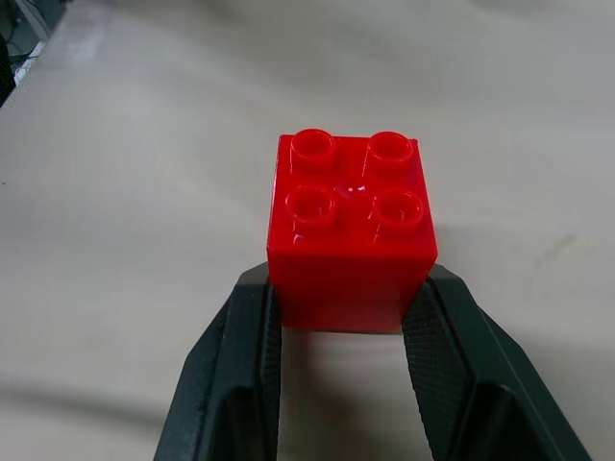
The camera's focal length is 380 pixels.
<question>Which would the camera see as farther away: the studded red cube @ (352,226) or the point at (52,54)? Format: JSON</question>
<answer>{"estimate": "point at (52,54)"}</answer>
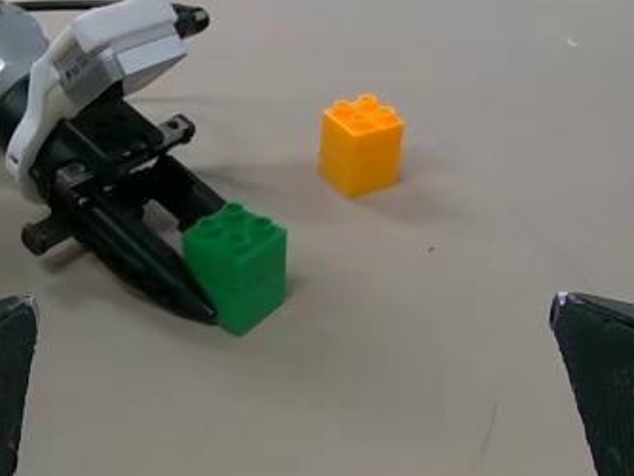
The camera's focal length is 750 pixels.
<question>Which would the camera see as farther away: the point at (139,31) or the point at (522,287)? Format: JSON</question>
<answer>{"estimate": "point at (522,287)"}</answer>
